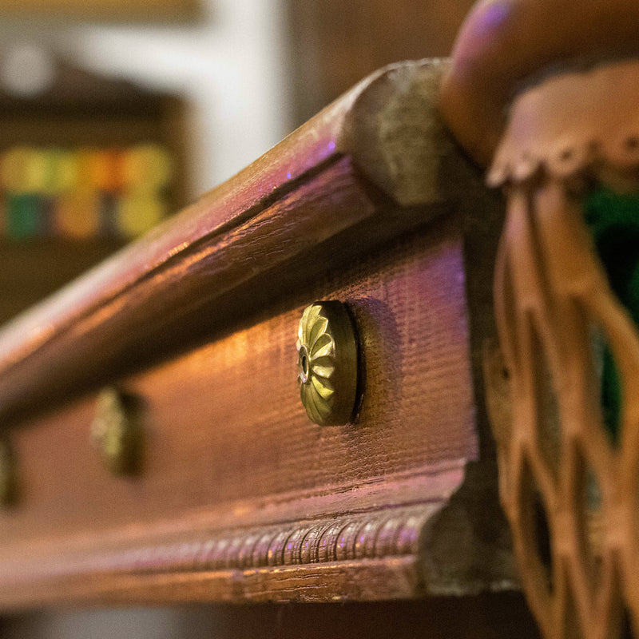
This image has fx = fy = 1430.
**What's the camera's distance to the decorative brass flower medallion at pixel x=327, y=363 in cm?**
about 29.2 cm

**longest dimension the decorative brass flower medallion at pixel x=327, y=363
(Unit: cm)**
about 2.5 cm

